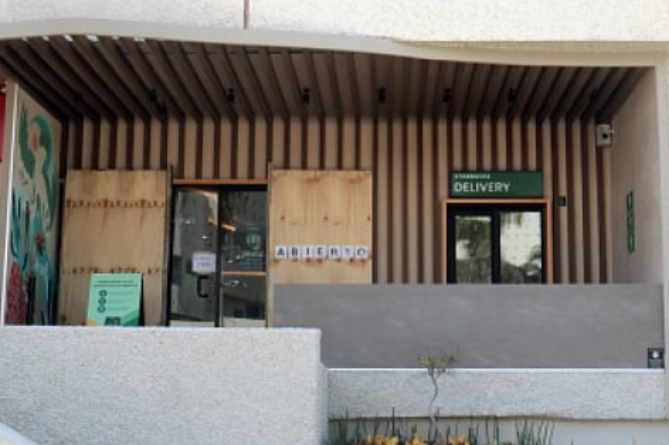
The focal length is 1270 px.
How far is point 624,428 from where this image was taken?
482 inches

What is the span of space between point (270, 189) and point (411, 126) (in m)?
1.90

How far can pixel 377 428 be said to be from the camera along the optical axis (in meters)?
11.8

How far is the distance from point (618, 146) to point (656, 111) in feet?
6.44

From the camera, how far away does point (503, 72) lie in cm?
1348

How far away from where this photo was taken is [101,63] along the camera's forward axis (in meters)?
13.1

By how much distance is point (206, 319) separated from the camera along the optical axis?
15.5 m

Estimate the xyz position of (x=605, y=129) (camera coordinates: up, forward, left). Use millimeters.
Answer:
(1113, 15164, -3253)

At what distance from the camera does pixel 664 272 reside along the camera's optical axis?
1246 centimetres

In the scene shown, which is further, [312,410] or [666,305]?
[666,305]

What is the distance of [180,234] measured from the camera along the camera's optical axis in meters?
15.6

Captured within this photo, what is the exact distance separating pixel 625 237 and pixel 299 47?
451 cm

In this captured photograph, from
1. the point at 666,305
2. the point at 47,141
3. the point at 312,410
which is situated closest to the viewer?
the point at 312,410

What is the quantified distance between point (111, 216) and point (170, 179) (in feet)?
2.77

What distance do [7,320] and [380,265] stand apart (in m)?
4.49

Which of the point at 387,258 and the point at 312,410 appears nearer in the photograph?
the point at 312,410

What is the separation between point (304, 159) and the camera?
50.9 feet

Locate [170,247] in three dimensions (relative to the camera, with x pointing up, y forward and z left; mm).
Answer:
(-301, 15509, 1992)

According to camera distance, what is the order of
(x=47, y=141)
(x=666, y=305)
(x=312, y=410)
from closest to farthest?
1. (x=312, y=410)
2. (x=666, y=305)
3. (x=47, y=141)

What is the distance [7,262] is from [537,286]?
5.45 meters

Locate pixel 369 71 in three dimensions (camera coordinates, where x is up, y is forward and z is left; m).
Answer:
(1.60, 13.43, -0.37)

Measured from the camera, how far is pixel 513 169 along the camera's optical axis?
15.5 metres

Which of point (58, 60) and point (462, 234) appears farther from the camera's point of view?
point (462, 234)
